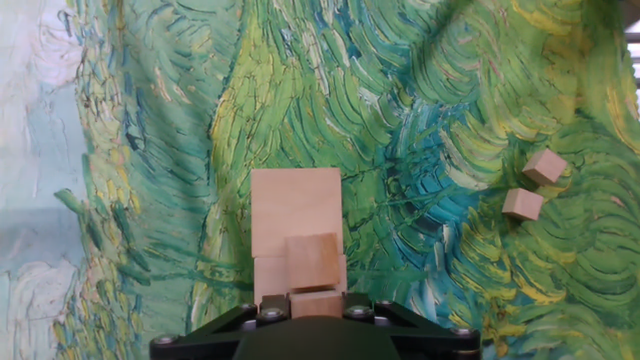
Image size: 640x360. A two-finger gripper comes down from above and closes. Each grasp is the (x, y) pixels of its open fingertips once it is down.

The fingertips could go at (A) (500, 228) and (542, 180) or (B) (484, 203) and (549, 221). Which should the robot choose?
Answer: B

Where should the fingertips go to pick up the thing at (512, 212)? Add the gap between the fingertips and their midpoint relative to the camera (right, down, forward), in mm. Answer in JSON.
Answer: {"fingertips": [[493, 195], [543, 214]], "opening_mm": 43, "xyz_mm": [158, 24, 366]}

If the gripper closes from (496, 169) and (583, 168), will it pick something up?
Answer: Yes

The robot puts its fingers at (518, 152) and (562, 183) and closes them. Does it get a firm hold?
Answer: Yes

